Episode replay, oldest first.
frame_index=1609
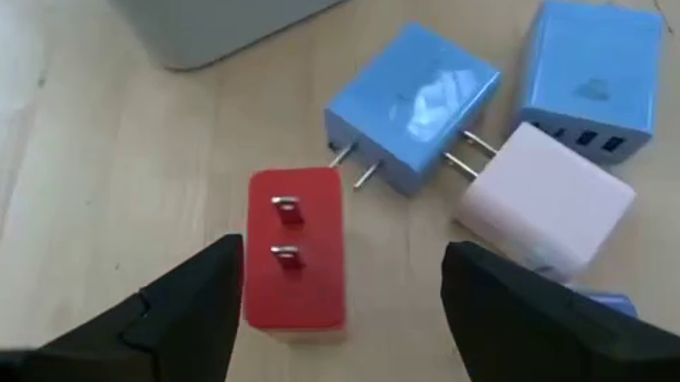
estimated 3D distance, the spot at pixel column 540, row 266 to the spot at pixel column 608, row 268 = 3.3 centimeters
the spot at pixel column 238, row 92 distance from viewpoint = 21.4 centimeters
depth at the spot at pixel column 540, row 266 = 16.0 centimeters
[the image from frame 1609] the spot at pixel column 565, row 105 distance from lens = 17.2 centimeters
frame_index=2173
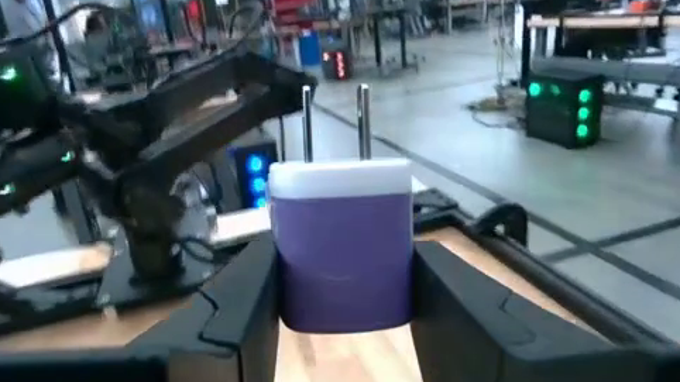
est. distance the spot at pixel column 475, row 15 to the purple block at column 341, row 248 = 638.8 centimeters
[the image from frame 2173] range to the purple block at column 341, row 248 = 9.1 centimeters
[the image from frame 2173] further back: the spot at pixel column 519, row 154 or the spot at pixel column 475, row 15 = the spot at pixel column 475, row 15
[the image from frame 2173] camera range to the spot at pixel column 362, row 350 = 40.5 centimeters
